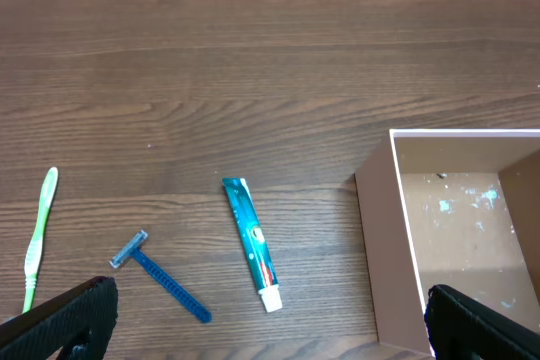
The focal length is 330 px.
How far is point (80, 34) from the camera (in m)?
0.437
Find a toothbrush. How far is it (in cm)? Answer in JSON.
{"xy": [34, 251], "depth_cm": 32.6}
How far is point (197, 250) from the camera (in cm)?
34.3
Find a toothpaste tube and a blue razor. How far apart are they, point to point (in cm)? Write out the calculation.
Toothpaste tube: pixel (254, 245), depth ≈ 32.8 cm
Blue razor: pixel (132, 251), depth ≈ 33.0 cm
Difference in the image plane ≈ 12.5 cm
Depth difference = 33.0 - 32.8 = 0.2 cm
Distance = √(difference in the image plane² + depth difference²) = √(12.5² + 0.2²) = 12.5 cm
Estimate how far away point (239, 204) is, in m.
0.343
